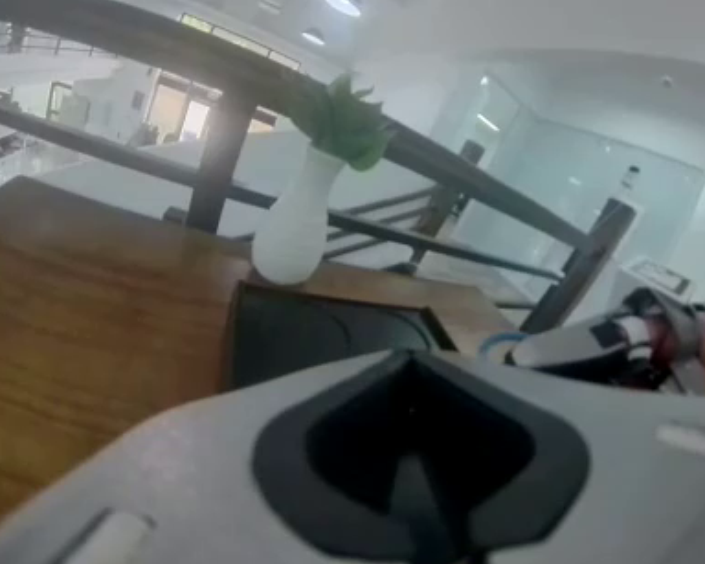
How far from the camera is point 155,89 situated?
5.261 meters

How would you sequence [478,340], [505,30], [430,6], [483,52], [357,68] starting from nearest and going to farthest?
1. [478,340]
2. [505,30]
3. [483,52]
4. [430,6]
5. [357,68]

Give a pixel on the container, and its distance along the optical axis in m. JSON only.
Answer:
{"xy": [324, 335], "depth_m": 0.286}

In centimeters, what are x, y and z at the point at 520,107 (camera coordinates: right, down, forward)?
(257.3, -264.3, 322.1)

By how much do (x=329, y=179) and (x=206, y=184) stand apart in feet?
0.913

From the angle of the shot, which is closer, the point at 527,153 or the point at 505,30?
the point at 505,30

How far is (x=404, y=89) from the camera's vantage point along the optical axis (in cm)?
373.0

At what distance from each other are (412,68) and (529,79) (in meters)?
1.929

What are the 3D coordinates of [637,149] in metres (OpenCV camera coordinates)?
(3.495, -1.457, 2.054)

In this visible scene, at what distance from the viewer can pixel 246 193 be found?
52.3 cm

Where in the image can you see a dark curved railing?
[78, 46]

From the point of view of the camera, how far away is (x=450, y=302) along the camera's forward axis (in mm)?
635

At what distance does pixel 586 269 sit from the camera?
1.205 m

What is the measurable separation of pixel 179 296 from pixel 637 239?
3917 millimetres

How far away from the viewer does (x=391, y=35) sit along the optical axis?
13.134 feet

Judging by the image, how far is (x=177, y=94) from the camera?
5.533 metres

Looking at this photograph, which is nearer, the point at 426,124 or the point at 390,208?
the point at 390,208

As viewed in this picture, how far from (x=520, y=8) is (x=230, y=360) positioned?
11.079 feet

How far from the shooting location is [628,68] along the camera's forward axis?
92.9cm
